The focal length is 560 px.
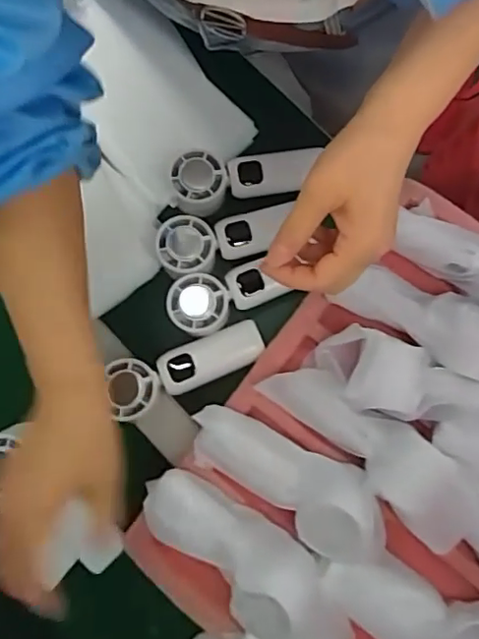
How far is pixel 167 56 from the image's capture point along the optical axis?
0.59 metres

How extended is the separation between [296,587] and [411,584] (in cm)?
9.6

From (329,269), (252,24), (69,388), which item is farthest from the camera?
(252,24)

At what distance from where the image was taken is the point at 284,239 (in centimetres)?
35.6

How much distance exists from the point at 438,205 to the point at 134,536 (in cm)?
41.6

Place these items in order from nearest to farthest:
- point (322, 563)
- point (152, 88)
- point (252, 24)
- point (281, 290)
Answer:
point (252, 24) < point (322, 563) < point (281, 290) < point (152, 88)

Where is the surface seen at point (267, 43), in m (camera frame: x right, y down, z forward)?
(0.024, -0.237, 0.462)

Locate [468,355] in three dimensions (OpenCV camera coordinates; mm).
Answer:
(191, 29, 452)

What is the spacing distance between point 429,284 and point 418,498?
19.6 centimetres

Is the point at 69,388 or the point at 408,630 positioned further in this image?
the point at 408,630

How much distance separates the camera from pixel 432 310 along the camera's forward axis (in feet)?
1.49

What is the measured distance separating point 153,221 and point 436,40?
0.34 meters

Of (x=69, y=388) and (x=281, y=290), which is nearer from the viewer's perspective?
(x=69, y=388)

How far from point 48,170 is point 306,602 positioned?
0.37m

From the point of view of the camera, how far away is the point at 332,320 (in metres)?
0.52

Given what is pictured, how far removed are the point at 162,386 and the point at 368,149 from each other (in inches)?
11.85

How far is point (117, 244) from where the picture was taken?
1.876 feet

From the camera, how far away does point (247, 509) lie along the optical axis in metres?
0.50

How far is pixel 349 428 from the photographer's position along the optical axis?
1.575 feet

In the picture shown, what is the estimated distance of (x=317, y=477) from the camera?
46.4cm

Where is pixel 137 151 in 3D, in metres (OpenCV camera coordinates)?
(-0.103, -0.174, 0.579)

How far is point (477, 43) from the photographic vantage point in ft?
1.05
